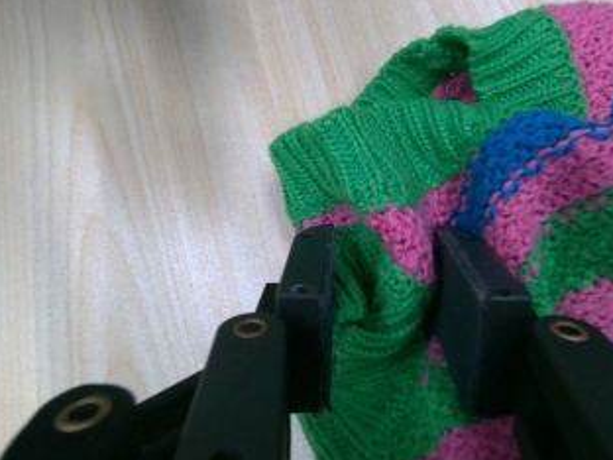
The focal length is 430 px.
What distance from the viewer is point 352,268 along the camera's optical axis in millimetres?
87

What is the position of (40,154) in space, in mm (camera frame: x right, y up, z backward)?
(-86, 25, -145)

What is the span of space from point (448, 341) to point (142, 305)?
0.089 metres

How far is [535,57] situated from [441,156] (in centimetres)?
2.9

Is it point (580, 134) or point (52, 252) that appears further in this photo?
point (52, 252)

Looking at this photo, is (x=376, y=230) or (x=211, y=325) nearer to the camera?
(x=376, y=230)

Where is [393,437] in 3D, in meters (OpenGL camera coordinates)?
(0.016, -0.037, -0.076)

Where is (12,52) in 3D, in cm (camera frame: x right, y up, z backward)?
(-10.3, 6.3, -15.9)

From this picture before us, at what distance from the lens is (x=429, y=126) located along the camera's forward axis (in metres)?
0.085

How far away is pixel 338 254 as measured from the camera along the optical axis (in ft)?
0.291

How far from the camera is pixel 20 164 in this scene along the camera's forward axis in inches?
5.72

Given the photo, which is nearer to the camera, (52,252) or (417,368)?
(417,368)

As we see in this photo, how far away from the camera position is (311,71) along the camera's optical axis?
0.139 meters

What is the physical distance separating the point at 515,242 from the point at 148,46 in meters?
0.137

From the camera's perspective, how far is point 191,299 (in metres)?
0.124

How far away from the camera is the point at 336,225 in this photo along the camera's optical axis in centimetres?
9.0

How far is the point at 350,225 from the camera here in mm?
87

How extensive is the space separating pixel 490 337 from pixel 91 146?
0.133 meters

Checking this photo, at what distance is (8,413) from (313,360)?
0.346ft

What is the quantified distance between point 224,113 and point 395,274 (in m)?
0.088

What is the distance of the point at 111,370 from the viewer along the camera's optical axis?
122 mm
